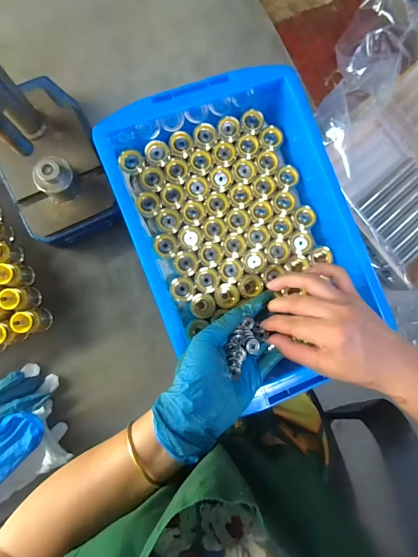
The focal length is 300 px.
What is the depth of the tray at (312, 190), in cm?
35.9
